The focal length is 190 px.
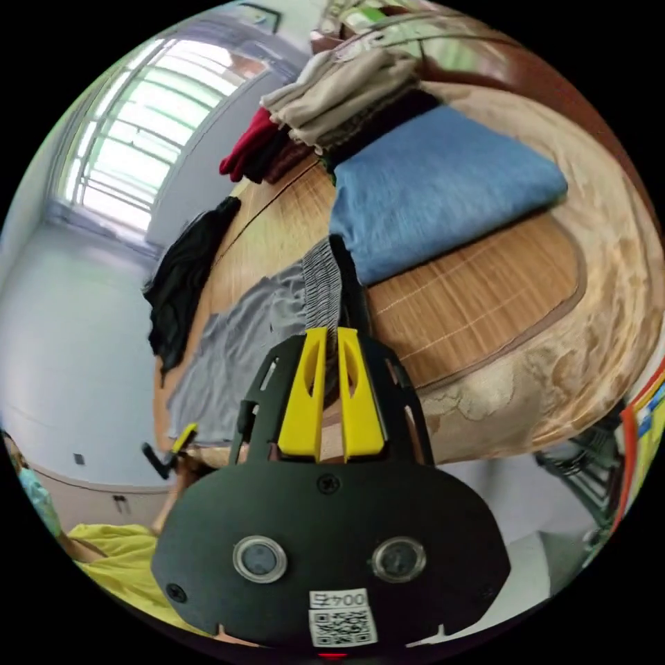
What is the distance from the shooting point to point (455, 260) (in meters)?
0.190

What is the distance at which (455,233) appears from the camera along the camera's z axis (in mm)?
173

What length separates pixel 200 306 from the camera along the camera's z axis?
2.346 feet

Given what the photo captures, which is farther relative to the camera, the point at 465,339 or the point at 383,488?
the point at 465,339

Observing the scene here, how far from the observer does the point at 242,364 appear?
39.4 centimetres

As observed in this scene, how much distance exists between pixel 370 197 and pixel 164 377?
1.495 m

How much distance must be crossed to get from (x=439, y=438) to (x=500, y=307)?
0.504ft

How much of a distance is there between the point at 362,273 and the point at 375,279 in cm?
1.8

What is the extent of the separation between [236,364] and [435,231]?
0.445 metres

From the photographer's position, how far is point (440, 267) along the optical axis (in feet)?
0.657

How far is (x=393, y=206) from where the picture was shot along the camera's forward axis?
226 millimetres

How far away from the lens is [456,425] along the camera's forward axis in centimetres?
16.8

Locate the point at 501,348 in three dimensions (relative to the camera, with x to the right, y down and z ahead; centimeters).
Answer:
(17.1, 0.9, 14.8)

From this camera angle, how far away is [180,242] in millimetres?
668

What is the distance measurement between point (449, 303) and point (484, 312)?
4.1cm

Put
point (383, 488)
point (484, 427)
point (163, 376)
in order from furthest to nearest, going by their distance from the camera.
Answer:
1. point (163, 376)
2. point (484, 427)
3. point (383, 488)

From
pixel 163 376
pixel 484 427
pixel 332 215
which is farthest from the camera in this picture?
pixel 163 376

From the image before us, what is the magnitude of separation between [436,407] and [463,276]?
149mm

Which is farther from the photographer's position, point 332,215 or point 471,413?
point 332,215

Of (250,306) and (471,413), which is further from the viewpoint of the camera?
(250,306)

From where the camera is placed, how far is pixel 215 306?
597mm

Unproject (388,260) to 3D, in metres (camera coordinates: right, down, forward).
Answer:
(0.072, -0.098, 0.222)

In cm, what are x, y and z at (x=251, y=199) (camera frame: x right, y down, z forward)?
(-36.1, -62.7, 68.8)
